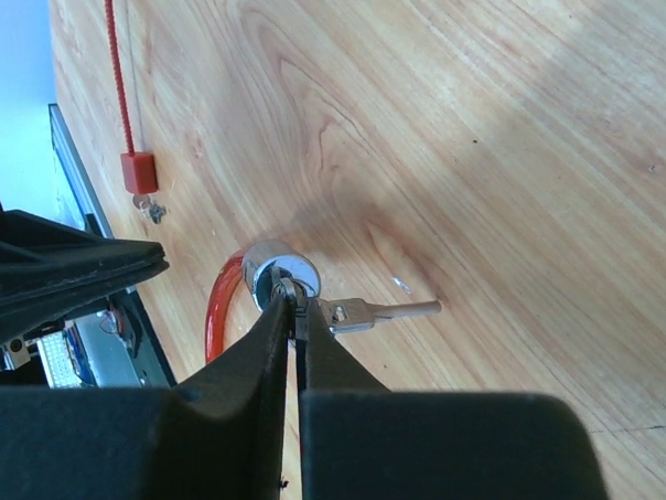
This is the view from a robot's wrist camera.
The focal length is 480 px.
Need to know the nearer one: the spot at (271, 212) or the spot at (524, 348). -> The spot at (524, 348)
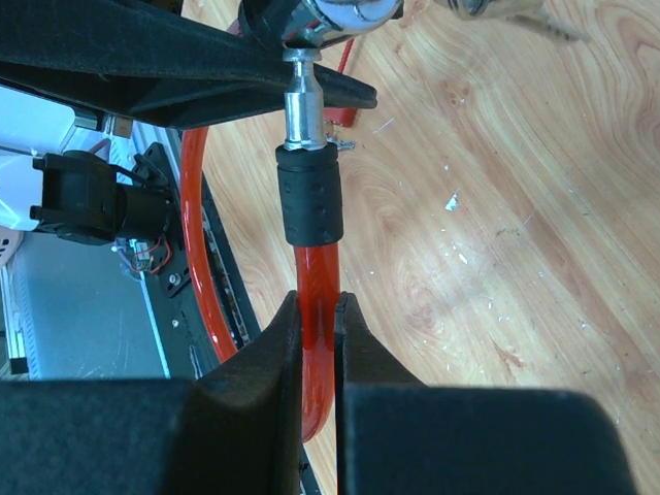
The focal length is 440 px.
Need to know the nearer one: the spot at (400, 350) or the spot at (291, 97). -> The spot at (291, 97)
